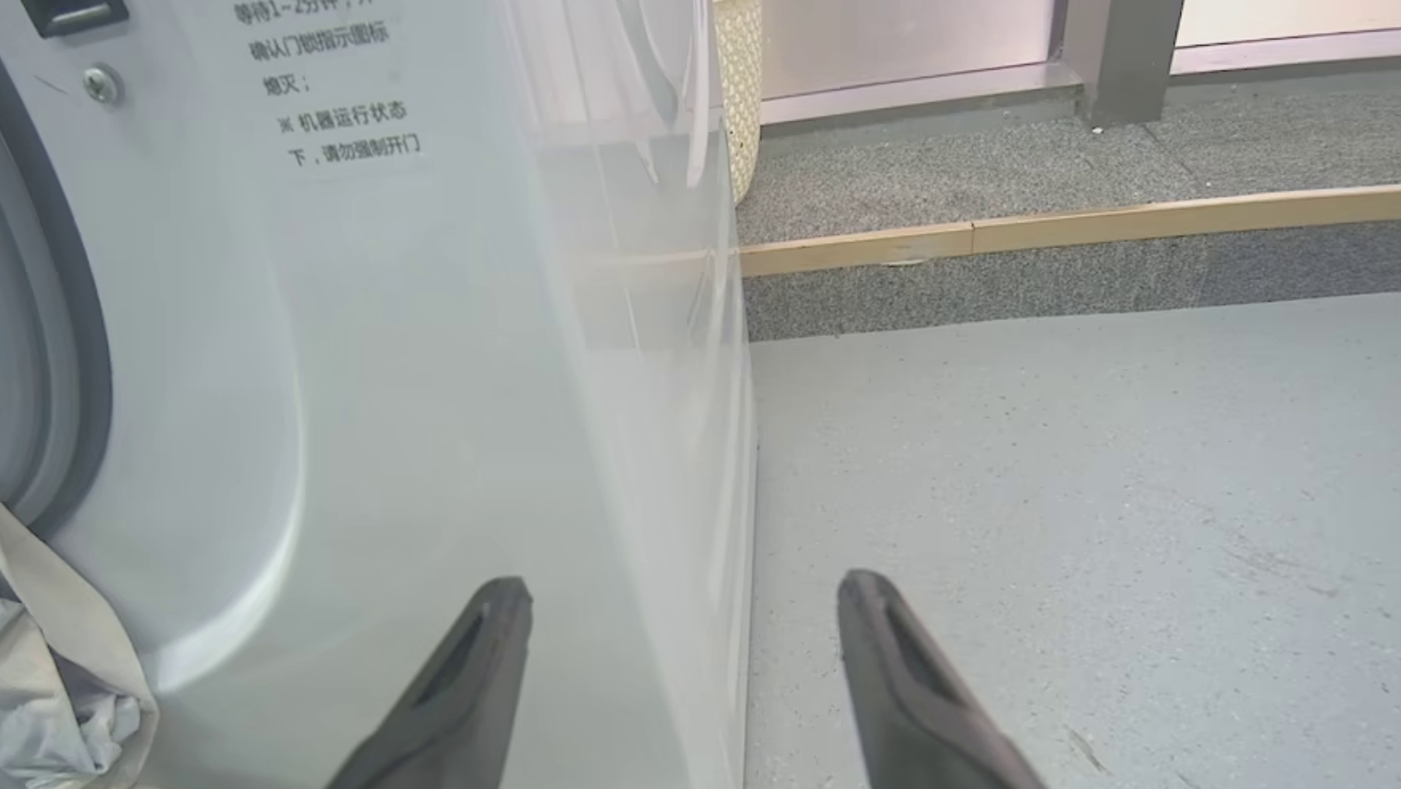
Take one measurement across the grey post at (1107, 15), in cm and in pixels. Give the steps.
Physical span ≈ 13.6 cm
Edges: (1065, 9), (1177, 25)
Span in the image = √((1177 − 1065)² + (25 − 9)²) = 113 px
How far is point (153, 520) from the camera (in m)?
0.284
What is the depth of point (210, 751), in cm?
35.5
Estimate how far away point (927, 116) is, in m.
1.038
